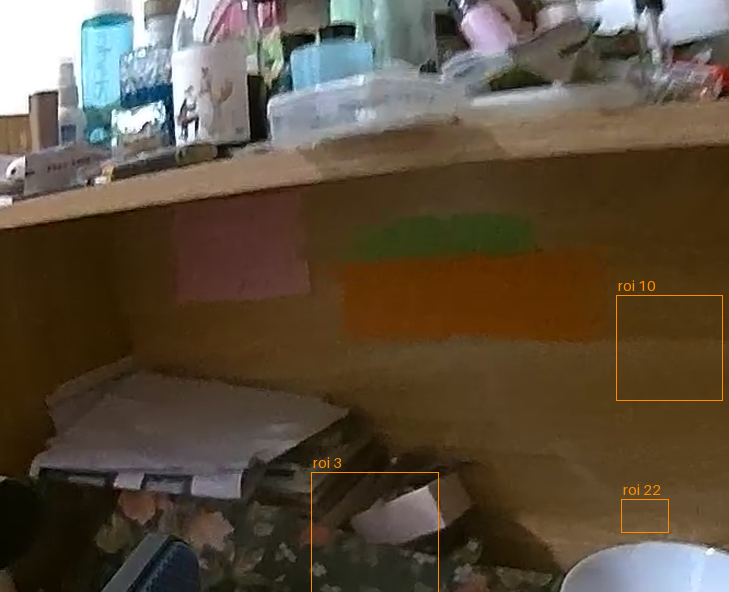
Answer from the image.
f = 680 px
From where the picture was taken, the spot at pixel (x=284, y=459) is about 494 millimeters away.
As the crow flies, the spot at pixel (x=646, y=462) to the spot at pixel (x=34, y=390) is 520 millimeters.
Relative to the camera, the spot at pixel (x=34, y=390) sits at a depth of 558 millimeters.
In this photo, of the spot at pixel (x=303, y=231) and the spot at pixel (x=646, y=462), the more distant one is the spot at pixel (x=303, y=231).
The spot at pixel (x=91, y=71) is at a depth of 477 millimeters.
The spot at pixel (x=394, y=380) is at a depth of 542 millimeters.
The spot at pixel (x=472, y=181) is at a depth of 479 millimeters.
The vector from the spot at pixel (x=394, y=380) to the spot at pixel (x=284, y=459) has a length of 111 millimeters.
